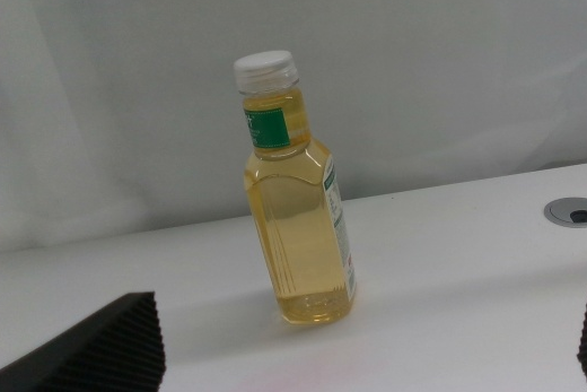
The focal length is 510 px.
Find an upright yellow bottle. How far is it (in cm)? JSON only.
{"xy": [296, 200], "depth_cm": 33.8}
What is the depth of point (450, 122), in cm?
57.9
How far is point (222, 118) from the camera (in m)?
0.551
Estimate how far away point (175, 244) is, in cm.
55.2
